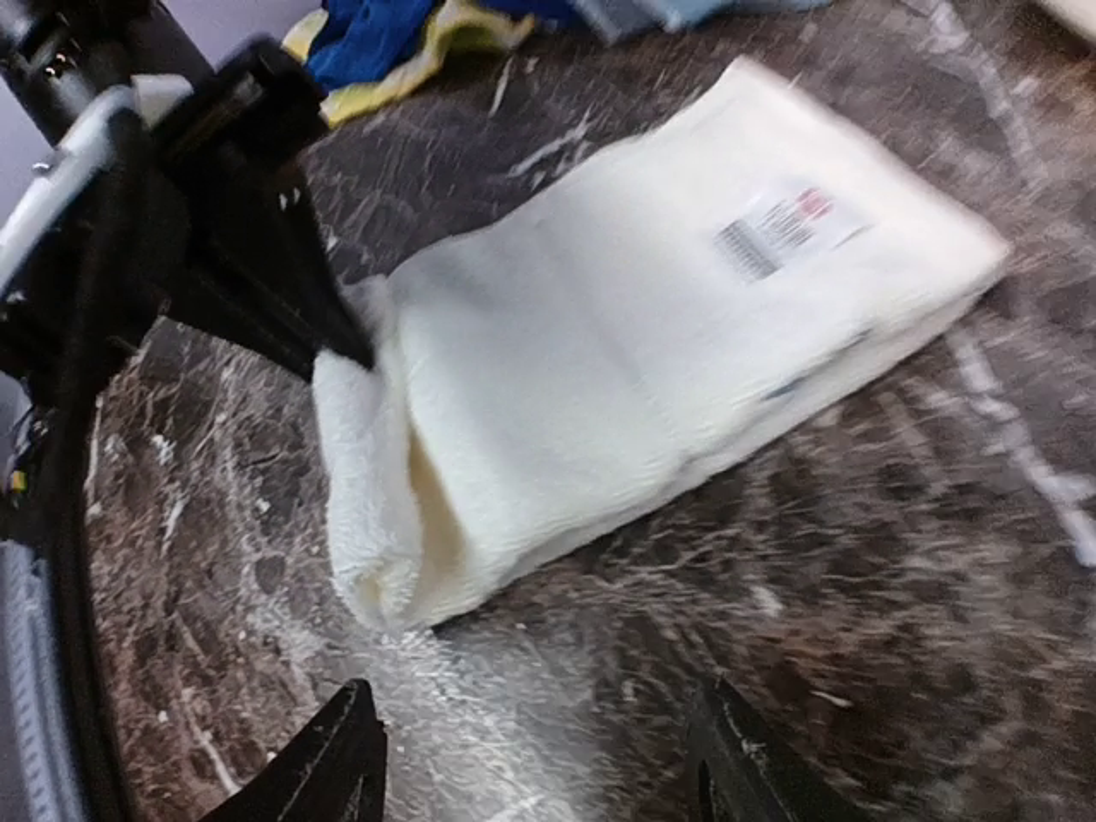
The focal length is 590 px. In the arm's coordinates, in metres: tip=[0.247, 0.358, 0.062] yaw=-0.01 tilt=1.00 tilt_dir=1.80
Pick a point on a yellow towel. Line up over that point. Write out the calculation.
Yellow towel: at (463, 26)
Spot straight below the gripper: (602, 709)
Error right in the image ~ -0.045 m
Error up in the image ~ 0.314 m
Image right, in the arm's axes = (cos(yaw), sin(yaw)) = (cos(-0.01), sin(-0.01)) = (1.000, -0.010)
Image up, in the arm's axes = (-sin(yaw), cos(yaw)) = (0.010, 1.000)
Move = error right * image right + error up * image up = -0.045 * (1.000, -0.010) + 0.314 * (0.010, 1.000) = (-0.042, 0.314) m
New position = tip + move = (0.247, 0.358) + (-0.042, 0.314) = (0.205, 0.672) m
Distance to move = sqrt((-0.042)**2 + 0.314**2) = 0.317 m
Lined up to begin with (within 0.02 m)? 0.317 >= 0.02, so no
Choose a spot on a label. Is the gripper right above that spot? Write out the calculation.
Label: at (793, 223)
Spot straight below the gripper: (602, 709)
Error right in the image ~ 0.071 m
Error up in the image ~ 0.124 m
Image right, in the arm's axes = (cos(yaw), sin(yaw)) = (cos(-0.01), sin(-0.01)) = (1.000, -0.010)
Image up, in the arm's axes = (-sin(yaw), cos(yaw)) = (0.010, 1.000)
Move = error right * image right + error up * image up = 0.071 * (1.000, -0.010) + 0.124 * (0.010, 1.000) = (0.072, 0.123) m
New position = tip + move = (0.247, 0.358) + (0.072, 0.123) = (0.319, 0.481) m
Distance to move = sqrt(0.072**2 + 0.123**2) = 0.143 m
Lined up (within 0.02 m)? 0.143 >= 0.02, so no
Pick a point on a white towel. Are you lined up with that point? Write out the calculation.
White towel: at (591, 351)
Spot straight below the gripper: (602, 709)
Error right in the image ~ 0.006 m
Error up in the image ~ 0.093 m
Image right, in the arm's axes = (cos(yaw), sin(yaw)) = (cos(-0.01), sin(-0.01)) = (1.000, -0.010)
Image up, in the arm's axes = (-sin(yaw), cos(yaw)) = (0.010, 1.000)
Move = error right * image right + error up * image up = 0.006 * (1.000, -0.010) + 0.093 * (0.010, 1.000) = (0.007, 0.093) m
New position = tip + move = (0.247, 0.358) + (0.007, 0.093) = (0.254, 0.451) m
Distance to move = sqrt(0.007**2 + 0.093**2) = 0.093 m
Lined up (within 0.02 m)? 0.093 >= 0.02, so no
